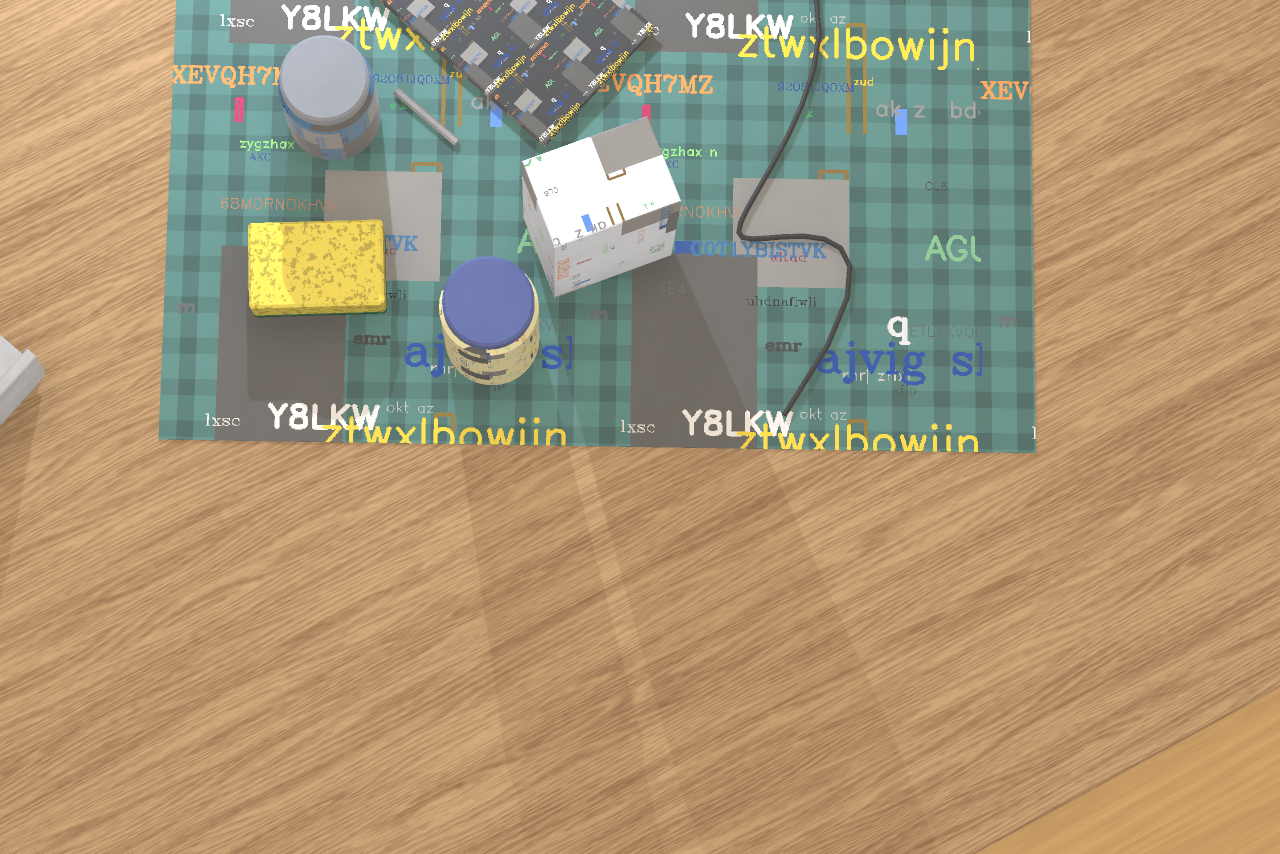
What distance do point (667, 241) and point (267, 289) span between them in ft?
0.963

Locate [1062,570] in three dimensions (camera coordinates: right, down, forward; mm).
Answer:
(311, 106, 2017)

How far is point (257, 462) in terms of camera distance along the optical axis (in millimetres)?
2011

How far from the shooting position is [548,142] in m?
2.056

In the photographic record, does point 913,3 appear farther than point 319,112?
Yes

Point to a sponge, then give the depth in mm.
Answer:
(317,268), 2000 mm

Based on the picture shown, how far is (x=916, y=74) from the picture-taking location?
6.810 feet

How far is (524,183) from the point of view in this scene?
1.928 m

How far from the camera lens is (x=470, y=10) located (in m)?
2.062

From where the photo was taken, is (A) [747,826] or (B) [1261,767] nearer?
(A) [747,826]

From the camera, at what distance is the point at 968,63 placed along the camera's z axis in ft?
6.819

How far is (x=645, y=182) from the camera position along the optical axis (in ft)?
6.192

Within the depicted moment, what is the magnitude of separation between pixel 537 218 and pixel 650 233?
0.270ft

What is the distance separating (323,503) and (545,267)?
0.238 meters

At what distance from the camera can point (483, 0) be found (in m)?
2.064

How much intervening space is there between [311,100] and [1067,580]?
0.651 meters

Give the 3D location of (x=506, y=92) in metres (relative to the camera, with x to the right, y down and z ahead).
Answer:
(-0.100, -0.251, 2.053)

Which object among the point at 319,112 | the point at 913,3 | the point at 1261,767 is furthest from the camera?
the point at 1261,767
